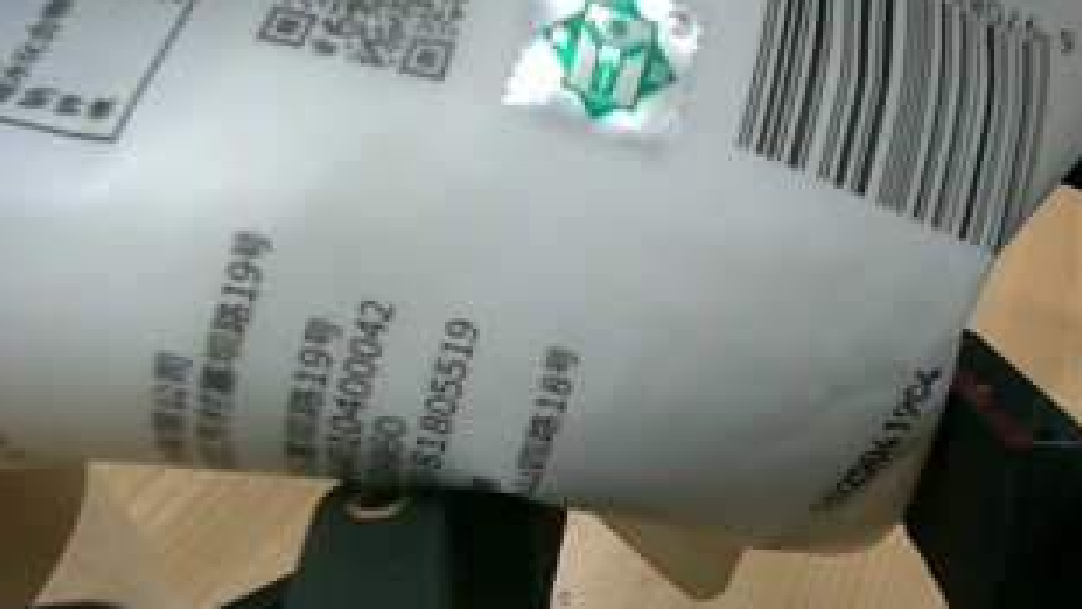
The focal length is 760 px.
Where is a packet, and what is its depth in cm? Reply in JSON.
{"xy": [477, 197], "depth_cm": 6.3}
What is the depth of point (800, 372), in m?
0.068
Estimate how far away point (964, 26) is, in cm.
7.0
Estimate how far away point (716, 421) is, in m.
0.067
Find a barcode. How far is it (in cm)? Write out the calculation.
Pixel: (898, 89)
Edges: (763, 29), (1038, 144)
Apparent size = √((1038 − 763)² + (144 − 29)²) = 298 px
Real size ≈ 2.8 cm
Depth = focal length × real size / apparent size = 760 × 2.8 / 298 = 7.1 cm
